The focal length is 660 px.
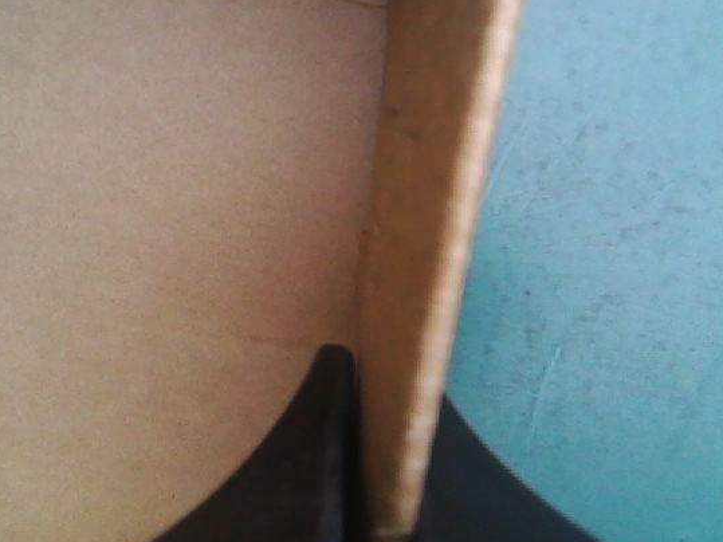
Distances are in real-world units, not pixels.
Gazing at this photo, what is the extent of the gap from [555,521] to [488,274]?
0.422ft

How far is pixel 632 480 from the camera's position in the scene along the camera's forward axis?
0.20m

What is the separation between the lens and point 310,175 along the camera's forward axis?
178mm

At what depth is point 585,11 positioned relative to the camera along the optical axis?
18.6 centimetres

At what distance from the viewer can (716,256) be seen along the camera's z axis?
19.3 centimetres

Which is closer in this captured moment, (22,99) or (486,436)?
(22,99)

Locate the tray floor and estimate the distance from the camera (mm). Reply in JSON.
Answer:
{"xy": [133, 200], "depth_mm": 177}

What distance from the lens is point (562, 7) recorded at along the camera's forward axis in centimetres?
18.6

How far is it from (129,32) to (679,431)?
192mm

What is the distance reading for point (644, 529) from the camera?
205 mm

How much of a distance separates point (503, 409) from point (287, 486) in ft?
0.44

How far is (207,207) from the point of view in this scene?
178 millimetres

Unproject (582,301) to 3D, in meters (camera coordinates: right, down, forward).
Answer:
(0.065, 0.009, 0.196)

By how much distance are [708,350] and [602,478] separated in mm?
49

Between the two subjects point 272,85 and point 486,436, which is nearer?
point 272,85

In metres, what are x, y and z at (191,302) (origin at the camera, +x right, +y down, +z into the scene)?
(-0.046, 0.008, 0.181)

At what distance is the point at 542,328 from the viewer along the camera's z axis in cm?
19.8
